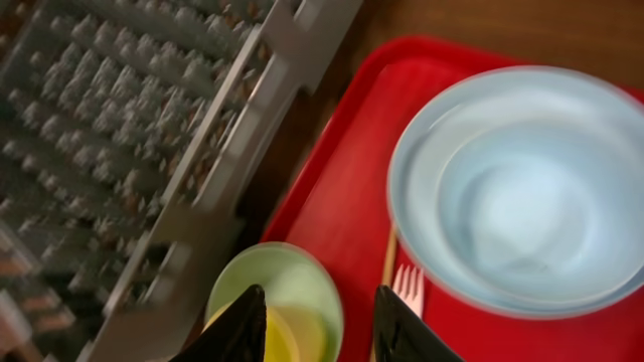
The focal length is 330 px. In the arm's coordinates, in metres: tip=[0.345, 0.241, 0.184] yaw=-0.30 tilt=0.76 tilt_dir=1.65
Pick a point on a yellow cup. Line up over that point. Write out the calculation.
Yellow cup: at (296, 331)
Where the gripper would land: (396, 279)
Gap right in the image: about -0.066 m
Gap up in the image: about -0.034 m
Image right, in the arm's axes = (cos(yaw), sin(yaw)) = (cos(-0.30), sin(-0.30)) = (0.955, -0.296)
Image up, in the arm's axes = (-sin(yaw), cos(yaw)) = (0.296, 0.955)
Move = gap right * image right + gap up * image up = -0.066 * (0.955, -0.296) + (-0.034) * (0.296, 0.955) = (-0.073, -0.013) m
New position = tip + move = (0.345, 0.241) + (-0.073, -0.013) = (0.272, 0.228) m
Distance to move = sqrt((-0.073)^2 + (-0.013)^2) = 0.074 m
Lined up before moving (within 0.02 m)? 0.074 >= 0.02, so no
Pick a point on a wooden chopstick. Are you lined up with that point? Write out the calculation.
Wooden chopstick: at (389, 255)
Where the gripper would land: (396, 279)
Gap right in the image: about -0.004 m
Gap up in the image: about 0.020 m
Image right, in the arm's axes = (cos(yaw), sin(yaw)) = (cos(-0.30), sin(-0.30)) = (0.955, -0.296)
Image up, in the arm's axes = (-sin(yaw), cos(yaw)) = (0.296, 0.955)
Move = gap right * image right + gap up * image up = -0.004 * (0.955, -0.296) + 0.020 * (0.296, 0.955) = (0.002, 0.020) m
New position = tip + move = (0.345, 0.241) + (0.002, 0.020) = (0.347, 0.261) m
Distance to move = sqrt(0.002^2 + 0.020^2) = 0.02010 m
Lined up (within 0.02 m)? 0.02010 >= 0.02, so no
